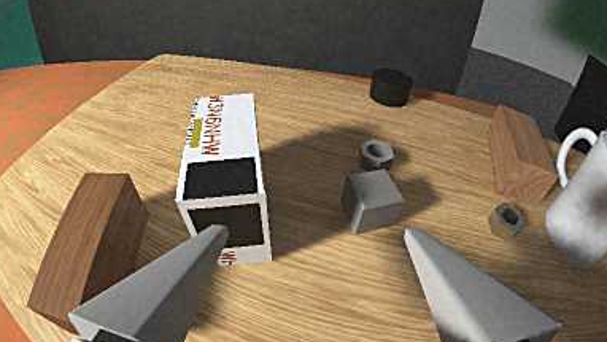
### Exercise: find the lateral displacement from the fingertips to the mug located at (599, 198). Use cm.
right 20.7

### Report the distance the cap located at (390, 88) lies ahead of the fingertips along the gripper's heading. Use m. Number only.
0.208

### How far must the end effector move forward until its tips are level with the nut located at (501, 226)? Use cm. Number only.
6.1

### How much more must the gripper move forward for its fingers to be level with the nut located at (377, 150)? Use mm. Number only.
134

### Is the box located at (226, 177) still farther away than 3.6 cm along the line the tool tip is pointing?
No.

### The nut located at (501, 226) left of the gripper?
No.

